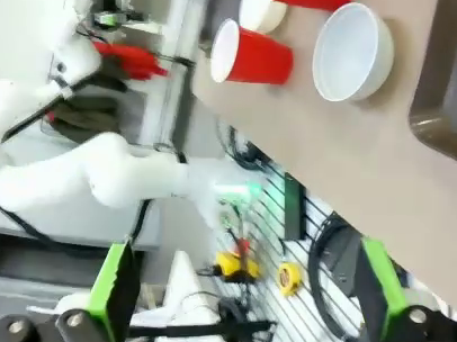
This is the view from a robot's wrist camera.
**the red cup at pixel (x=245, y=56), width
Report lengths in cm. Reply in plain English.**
Side to side, the width of the red cup at pixel (x=245, y=56) is about 7.9 centimetres.

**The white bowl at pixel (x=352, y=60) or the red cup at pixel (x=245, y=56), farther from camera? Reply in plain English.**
Comparing how far the white bowl at pixel (x=352, y=60) and the red cup at pixel (x=245, y=56) are from the camera, the farther is the red cup.

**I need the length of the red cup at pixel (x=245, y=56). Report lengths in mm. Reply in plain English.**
At its longest, the red cup at pixel (x=245, y=56) measures roughly 131 millimetres.

